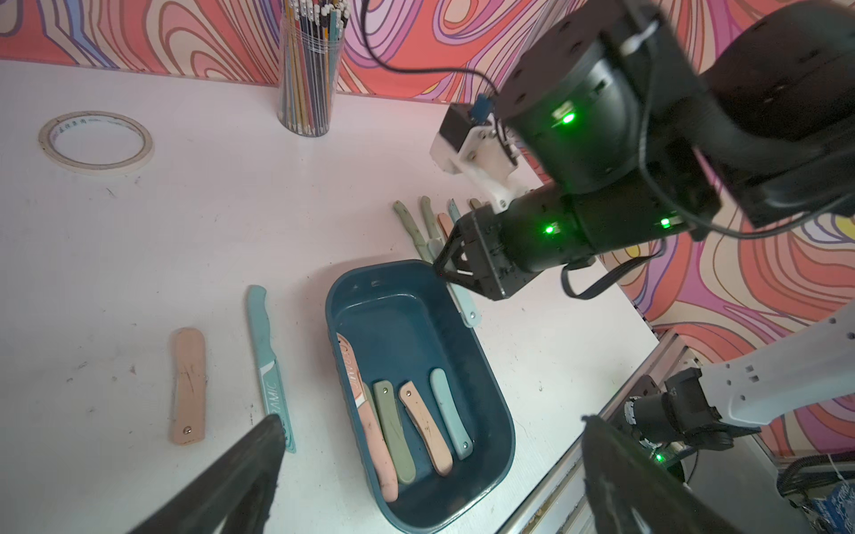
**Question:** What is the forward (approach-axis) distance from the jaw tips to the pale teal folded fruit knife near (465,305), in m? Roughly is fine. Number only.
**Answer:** 0.24

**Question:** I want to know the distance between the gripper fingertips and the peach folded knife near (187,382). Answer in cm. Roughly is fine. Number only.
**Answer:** 29

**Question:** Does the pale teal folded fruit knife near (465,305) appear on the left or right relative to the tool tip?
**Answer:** right

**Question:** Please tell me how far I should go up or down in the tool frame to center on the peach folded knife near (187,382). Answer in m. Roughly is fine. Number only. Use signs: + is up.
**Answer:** -0.13

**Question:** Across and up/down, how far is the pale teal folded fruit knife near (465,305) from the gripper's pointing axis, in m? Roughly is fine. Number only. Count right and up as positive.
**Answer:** [0.04, -0.12]

